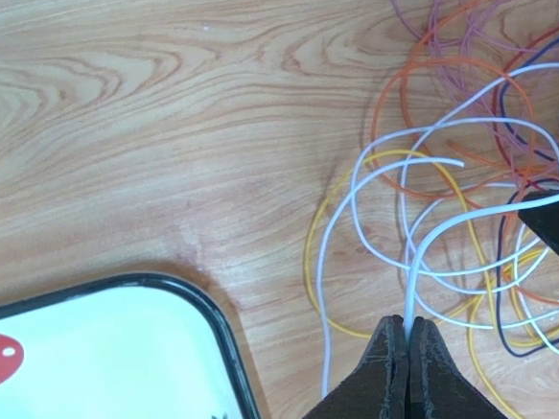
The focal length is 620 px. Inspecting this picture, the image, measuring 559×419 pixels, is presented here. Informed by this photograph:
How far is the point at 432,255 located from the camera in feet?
1.09

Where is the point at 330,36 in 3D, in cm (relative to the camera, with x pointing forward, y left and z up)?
(32.2, -2.7, 8.7)

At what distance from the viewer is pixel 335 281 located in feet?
1.10

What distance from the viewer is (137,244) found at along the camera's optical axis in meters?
0.33

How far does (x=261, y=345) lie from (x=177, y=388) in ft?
0.15

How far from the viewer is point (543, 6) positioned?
1.051ft

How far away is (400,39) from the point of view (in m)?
0.32

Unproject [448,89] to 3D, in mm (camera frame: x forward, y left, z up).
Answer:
(325, -89, 64)

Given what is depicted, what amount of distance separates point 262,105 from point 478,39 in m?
0.12

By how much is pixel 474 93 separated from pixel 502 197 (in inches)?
2.33

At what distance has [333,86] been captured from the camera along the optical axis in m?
0.33

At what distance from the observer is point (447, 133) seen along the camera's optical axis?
327 mm

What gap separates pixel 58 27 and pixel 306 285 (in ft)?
0.55

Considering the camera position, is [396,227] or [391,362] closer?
[391,362]

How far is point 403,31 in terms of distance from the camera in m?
0.32

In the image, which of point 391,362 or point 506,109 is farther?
point 506,109

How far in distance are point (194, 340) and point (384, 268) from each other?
105mm

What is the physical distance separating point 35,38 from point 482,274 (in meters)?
0.25

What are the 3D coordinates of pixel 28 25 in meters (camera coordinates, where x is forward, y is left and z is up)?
(0.322, 0.112, 0.084)

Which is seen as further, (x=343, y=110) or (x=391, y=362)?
(x=343, y=110)

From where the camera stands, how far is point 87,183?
0.33m
